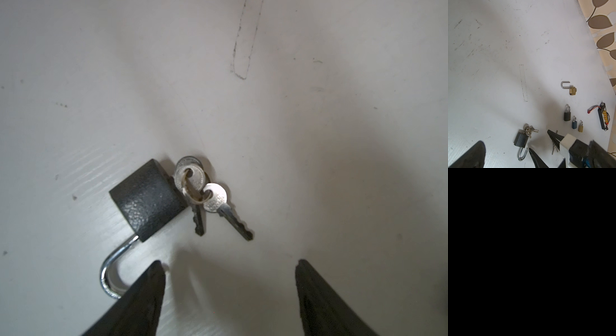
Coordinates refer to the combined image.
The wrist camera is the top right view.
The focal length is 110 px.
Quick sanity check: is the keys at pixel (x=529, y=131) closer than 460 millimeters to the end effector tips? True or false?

True

